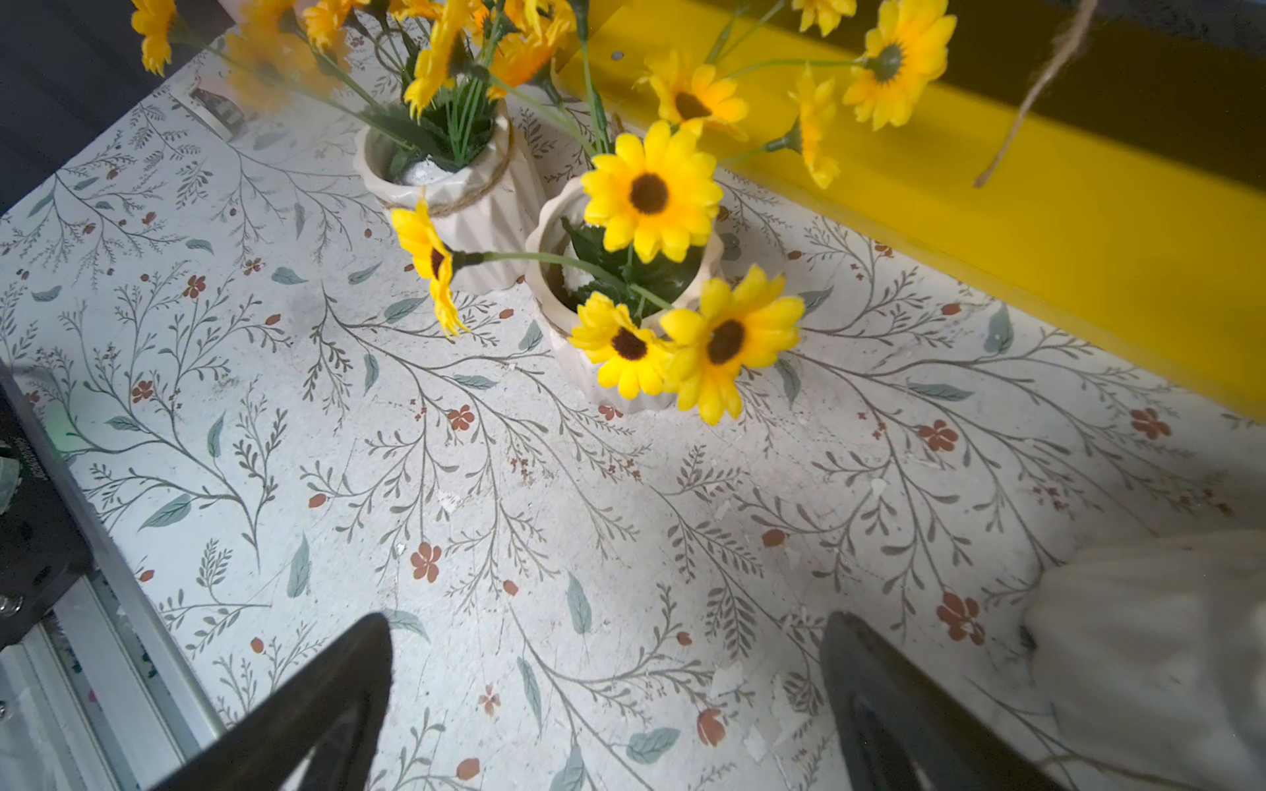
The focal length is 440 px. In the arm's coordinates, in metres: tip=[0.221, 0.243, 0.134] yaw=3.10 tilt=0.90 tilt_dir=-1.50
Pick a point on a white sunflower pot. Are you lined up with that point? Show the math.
White sunflower pot: pixel (547, 240)
Spot straight below the gripper: (652, 620)
Gap right in the image ≈ -0.039 m
Gap up in the image ≈ 0.146 m
Image right, in the arm's axes = (cos(yaw), sin(yaw)) = (cos(3.10), sin(3.10)) = (-0.999, 0.042)
Image up, in the arm's axes = (-sin(yaw), cos(yaw)) = (-0.042, -0.999)
Move = gap right × image right + gap up × image up = -0.039 × (-0.999, 0.042) + 0.146 × (-0.042, -0.999) = (0.033, -0.147) m
Goal = tip + move = (0.221, 0.243) + (0.033, -0.147) = (0.254, 0.096) m
Distance to move = √(0.033² + (-0.147)²) = 0.151 m
Lined up (within 0.02 m)? 0.151 ≥ 0.02, so no
